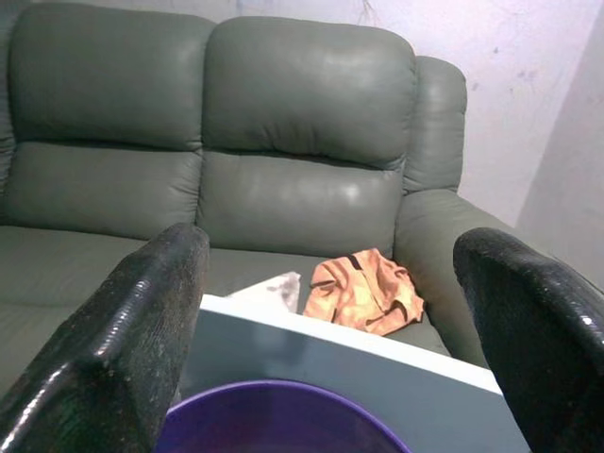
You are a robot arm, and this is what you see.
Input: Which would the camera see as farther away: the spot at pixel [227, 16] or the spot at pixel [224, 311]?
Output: The spot at pixel [227, 16]
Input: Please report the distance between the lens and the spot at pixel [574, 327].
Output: 6.0 centimetres
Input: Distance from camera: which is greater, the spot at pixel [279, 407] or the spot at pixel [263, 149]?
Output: The spot at pixel [263, 149]
